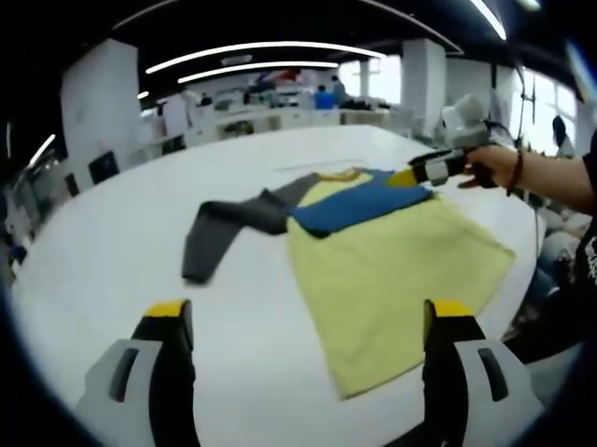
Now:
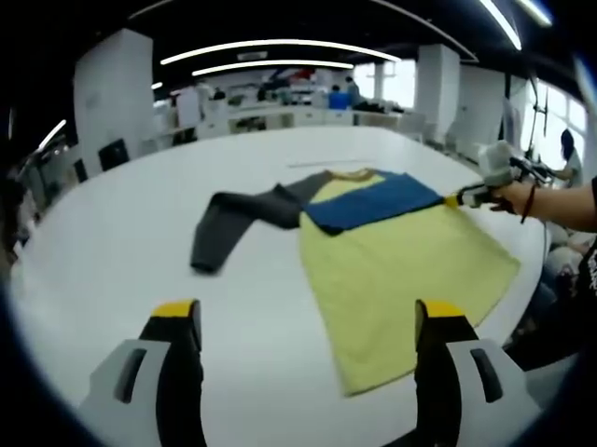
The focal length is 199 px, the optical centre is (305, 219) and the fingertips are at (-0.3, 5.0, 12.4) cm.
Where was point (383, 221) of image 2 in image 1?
[372, 220]
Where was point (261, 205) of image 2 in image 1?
[249, 212]
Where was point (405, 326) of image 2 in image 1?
[399, 326]
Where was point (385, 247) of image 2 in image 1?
[375, 247]
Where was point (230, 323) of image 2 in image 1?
[223, 331]
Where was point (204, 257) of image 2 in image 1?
[194, 268]
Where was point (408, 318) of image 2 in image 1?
[404, 317]
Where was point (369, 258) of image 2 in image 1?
[359, 259]
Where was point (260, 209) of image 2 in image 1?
[248, 215]
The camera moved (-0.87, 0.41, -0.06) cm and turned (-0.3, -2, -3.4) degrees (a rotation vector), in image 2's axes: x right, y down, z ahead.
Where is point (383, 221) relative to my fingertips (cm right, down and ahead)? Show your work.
Same point in image 1: (372, 220)
Lens distortion: small
With the camera's turn undone = (372, 220) rotated by (0.3, 2, 3.4) degrees = (380, 223)
Parallax in x = 380 - 383 = -3 px, too small to triangulate
Depth ≈ 31.8 cm
Right of the camera ≈ 13.2 cm
Down from the camera ≈ 0.3 cm
Offset = (right, down, depth) - fingertips = (13.2, 0.3, 31.8) - (-0.3, 5.0, 12.4) = (13.5, -4.7, 19.4) cm
Is that point where the fingertips would close? no
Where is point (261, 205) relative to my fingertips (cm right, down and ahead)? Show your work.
Same point in image 1: (249, 212)
Lens distortion: small
With the camera's turn undone = (249, 212) rotated by (0.3, 2, 3.4) degrees = (257, 208)
Parallax in x = 257 - 261 = -4 px, too small to triangulate
Depth ≈ 33.8 cm
Right of the camera ≈ -7.7 cm
Down from the camera ≈ -2.4 cm
Offset = (right, down, depth) - fingertips = (-7.7, -2.4, 33.8) - (-0.3, 5.0, 12.4) = (-7.4, -7.4, 21.4) cm
Is that point where the fingertips would close? no
